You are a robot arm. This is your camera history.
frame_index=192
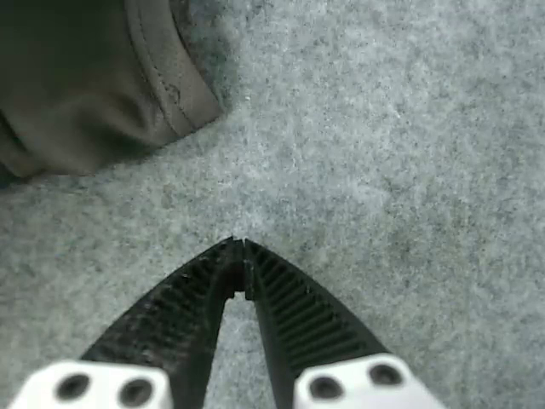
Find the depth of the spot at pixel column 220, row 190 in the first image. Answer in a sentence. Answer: From where the picture was taken, the spot at pixel column 220, row 190 in the first image is about 0.141 meters away.
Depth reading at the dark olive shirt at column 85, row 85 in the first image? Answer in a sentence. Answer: The picture puts the dark olive shirt at column 85, row 85 in the first image at a depth of 0.135 meters.
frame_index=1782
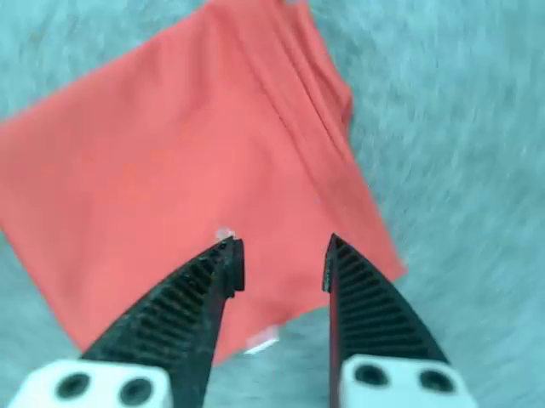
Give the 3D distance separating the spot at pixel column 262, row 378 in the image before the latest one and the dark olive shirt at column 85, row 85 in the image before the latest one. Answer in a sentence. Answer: In the real scene, the spot at pixel column 262, row 378 in the image before the latest one and the dark olive shirt at column 85, row 85 in the image before the latest one are separated by 0.120 meters, point to point.
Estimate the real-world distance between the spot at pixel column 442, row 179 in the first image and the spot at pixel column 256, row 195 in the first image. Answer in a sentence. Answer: The real-world distance between the spot at pixel column 442, row 179 in the first image and the spot at pixel column 256, row 195 in the first image is approximately 0.068 meters.
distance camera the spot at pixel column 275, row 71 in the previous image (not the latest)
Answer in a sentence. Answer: The scene depth at the spot at pixel column 275, row 71 in the previous image (not the latest) is 0.144 meters.
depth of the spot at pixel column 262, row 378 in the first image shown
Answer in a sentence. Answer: The scene depth at the spot at pixel column 262, row 378 in the first image shown is 0.137 meters.
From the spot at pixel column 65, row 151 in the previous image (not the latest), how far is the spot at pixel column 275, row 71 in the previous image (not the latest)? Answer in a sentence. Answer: The spot at pixel column 65, row 151 in the previous image (not the latest) and the spot at pixel column 275, row 71 in the previous image (not the latest) sit about 0.080 meters from each other.
